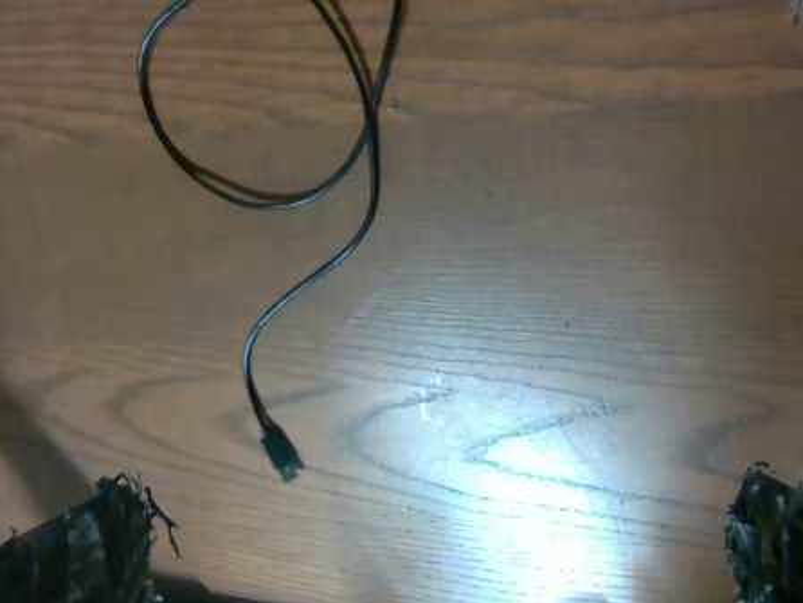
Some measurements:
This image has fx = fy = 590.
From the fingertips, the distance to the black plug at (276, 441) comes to 37.0 centimetres.
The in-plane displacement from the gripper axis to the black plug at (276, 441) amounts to 11.5 centimetres left and 19.6 centimetres down.
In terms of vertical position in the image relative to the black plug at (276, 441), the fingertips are further down.
